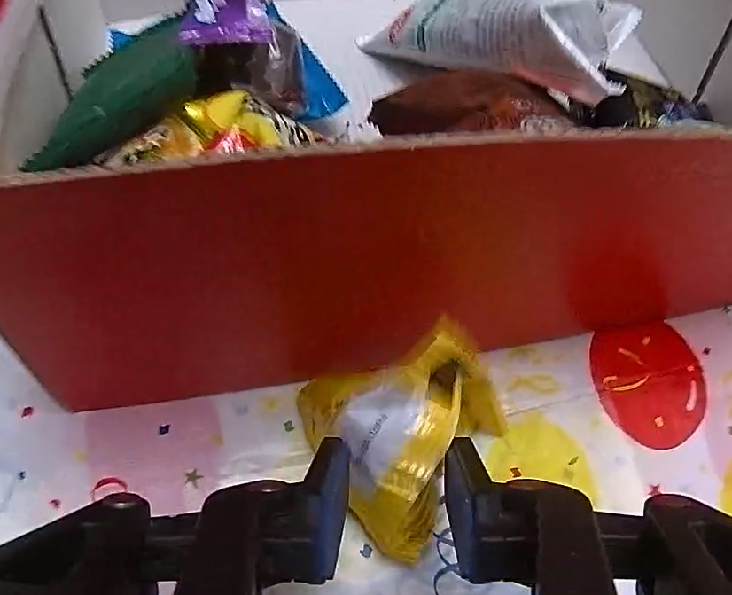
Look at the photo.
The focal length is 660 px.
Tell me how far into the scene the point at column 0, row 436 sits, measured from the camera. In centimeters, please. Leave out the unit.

18.5

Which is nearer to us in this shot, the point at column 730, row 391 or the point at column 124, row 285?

point at column 124, row 285

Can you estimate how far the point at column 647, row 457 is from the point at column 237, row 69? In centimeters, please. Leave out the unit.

18.0

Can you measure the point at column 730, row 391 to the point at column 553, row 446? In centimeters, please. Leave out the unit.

7.3

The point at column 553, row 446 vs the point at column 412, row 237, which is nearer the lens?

point at column 412, row 237

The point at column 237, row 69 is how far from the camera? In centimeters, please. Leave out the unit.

19.9

